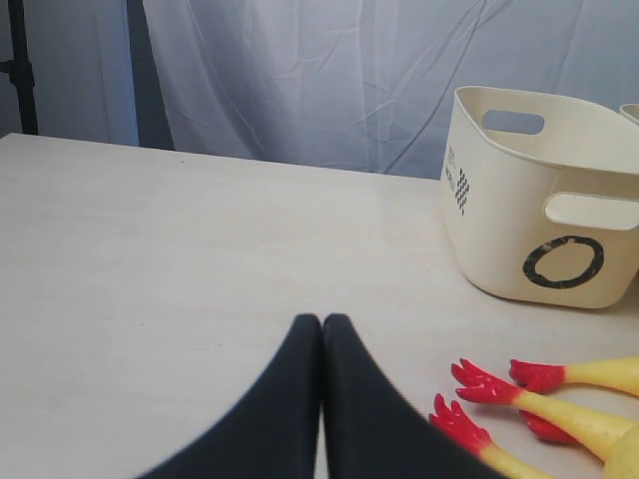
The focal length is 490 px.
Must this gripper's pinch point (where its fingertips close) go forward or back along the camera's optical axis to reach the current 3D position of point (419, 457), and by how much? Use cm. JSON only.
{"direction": "back", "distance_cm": 5.6}

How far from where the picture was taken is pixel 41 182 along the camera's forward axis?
1.883 ft

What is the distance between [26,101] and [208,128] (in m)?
0.302

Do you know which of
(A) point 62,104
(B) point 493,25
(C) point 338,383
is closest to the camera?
(C) point 338,383

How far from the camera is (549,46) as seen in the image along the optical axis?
736 millimetres

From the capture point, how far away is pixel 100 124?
106.1cm

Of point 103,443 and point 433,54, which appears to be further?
point 433,54

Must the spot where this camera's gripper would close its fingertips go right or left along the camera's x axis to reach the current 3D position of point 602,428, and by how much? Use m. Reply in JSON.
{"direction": "right", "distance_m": 0.167}

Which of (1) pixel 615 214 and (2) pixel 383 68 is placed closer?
(1) pixel 615 214

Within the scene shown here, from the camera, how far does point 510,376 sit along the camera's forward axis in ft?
1.258

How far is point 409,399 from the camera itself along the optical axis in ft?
1.156

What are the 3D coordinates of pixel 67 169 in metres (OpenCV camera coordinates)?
(-0.308, -0.059, 0.608)

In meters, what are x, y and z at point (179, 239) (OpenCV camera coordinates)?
(-0.142, 0.022, 0.501)

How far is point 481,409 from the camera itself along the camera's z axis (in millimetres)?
352

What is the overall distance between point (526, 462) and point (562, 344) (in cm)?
13.6

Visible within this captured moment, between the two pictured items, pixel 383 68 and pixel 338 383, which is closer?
pixel 338 383

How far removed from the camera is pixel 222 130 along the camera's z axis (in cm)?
93.9

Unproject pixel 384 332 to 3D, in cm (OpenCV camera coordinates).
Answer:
(5.5, 9.7, 41.0)

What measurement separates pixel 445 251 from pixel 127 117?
766mm

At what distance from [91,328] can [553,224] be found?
0.378 m

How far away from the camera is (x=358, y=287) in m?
0.460

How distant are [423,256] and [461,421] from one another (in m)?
0.218

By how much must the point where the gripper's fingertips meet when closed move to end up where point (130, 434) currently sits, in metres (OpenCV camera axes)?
(-0.118, 0.103, 0.187)

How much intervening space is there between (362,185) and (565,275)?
0.954 ft

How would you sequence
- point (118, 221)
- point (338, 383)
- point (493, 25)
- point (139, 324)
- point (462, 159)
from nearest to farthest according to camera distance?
point (338, 383), point (139, 324), point (462, 159), point (118, 221), point (493, 25)

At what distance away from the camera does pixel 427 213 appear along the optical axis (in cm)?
60.9

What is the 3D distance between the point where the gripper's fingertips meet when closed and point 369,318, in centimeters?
31.2
